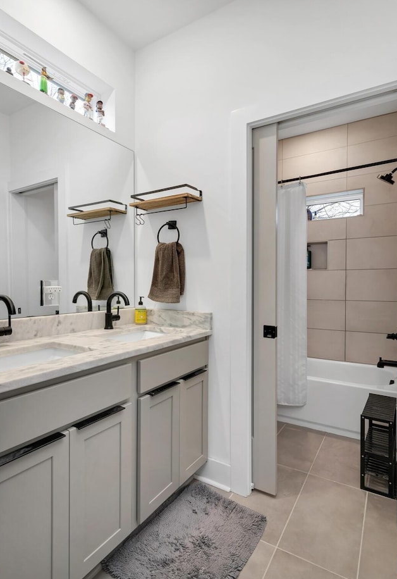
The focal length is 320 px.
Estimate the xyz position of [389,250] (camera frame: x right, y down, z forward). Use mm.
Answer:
(1647, -332, 2763)

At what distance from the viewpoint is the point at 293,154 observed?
10.4 ft

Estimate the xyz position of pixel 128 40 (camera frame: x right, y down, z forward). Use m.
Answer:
(-0.46, -1.65, 2.13)

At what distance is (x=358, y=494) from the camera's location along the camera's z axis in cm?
179

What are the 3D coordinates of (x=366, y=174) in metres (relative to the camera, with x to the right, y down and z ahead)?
(1.50, -1.02, 2.86)

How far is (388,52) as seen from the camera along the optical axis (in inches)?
55.7

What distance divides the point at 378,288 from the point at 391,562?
202 cm

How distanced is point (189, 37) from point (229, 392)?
85.0 inches

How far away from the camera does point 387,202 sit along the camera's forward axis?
278cm

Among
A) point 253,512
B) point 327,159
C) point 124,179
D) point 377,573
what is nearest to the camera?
point 377,573

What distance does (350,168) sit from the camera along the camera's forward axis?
9.06ft

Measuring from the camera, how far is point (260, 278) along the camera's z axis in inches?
70.4

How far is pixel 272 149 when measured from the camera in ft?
5.73

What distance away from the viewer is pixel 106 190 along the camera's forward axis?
2095 mm

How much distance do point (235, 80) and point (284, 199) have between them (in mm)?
1086

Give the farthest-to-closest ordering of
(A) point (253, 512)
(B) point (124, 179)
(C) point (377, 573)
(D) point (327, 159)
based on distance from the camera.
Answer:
1. (D) point (327, 159)
2. (B) point (124, 179)
3. (A) point (253, 512)
4. (C) point (377, 573)

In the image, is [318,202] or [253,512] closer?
[253,512]

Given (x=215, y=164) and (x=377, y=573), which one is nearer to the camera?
(x=377, y=573)

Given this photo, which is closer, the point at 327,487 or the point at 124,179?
the point at 327,487

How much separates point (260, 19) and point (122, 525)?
2536 mm

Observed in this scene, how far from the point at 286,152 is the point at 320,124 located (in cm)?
40

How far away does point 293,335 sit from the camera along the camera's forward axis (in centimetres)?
264

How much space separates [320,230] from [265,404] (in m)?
1.94
